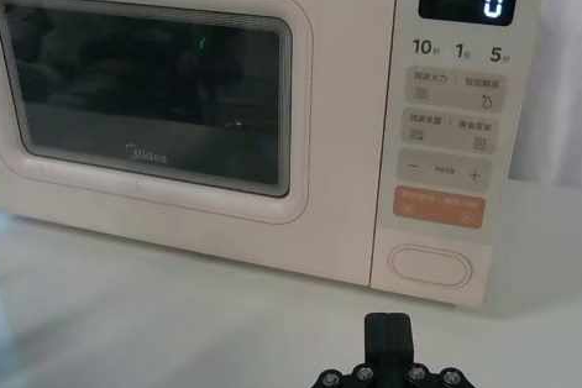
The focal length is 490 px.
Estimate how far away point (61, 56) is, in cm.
34.2
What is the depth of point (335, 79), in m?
0.30
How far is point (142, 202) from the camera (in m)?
0.37
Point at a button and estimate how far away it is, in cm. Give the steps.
Position in the image: (421, 265)
Edges: (388, 257), (471, 273)
Size in the image = √((471 - 388)² + (273 - 257)²) = 85 px
Real size ≈ 5.7 cm
Distance = focal length · real size / size in the image = 490 · 5.7 / 85 = 32.9 cm
